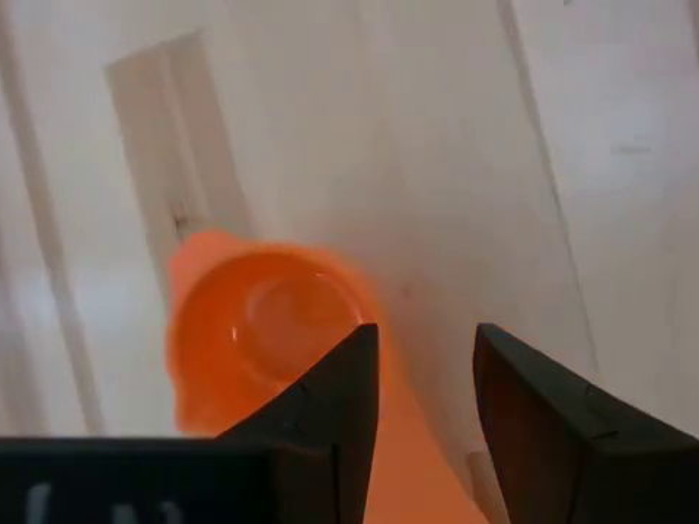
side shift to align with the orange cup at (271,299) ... 5 cm to the left.
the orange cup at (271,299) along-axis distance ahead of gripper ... 4 cm.
